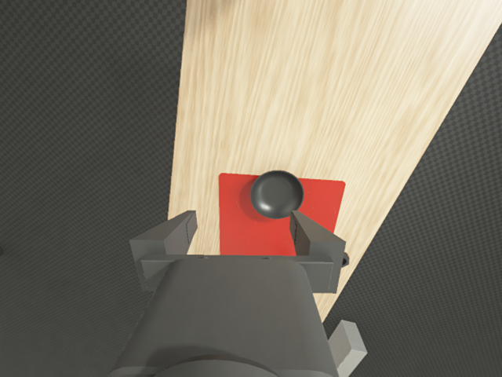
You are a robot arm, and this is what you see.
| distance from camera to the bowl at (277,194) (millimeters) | 483 |
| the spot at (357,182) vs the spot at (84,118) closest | spot at (357,182) |
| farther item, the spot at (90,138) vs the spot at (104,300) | spot at (104,300) |
